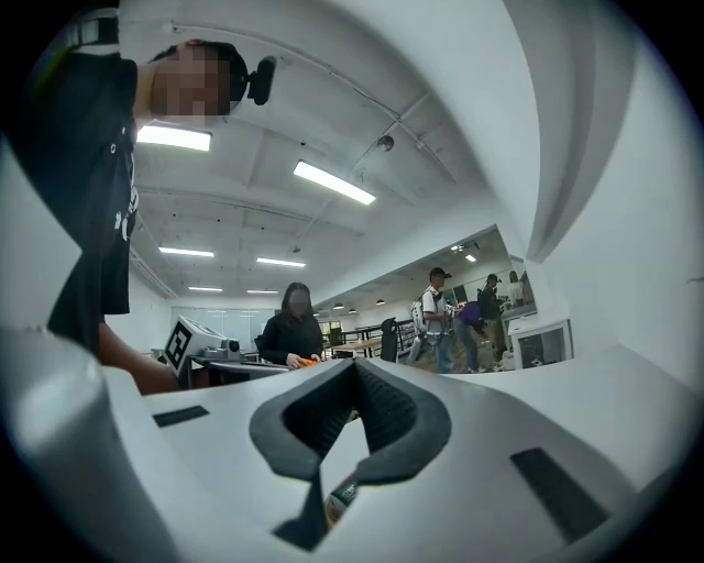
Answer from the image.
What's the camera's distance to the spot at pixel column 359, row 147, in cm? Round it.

191

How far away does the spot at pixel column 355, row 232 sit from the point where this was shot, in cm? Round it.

433

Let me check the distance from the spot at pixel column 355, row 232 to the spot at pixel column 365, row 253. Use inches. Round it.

25

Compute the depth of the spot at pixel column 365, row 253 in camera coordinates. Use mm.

4266

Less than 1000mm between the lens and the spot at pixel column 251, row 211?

No

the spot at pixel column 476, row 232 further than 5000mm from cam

No

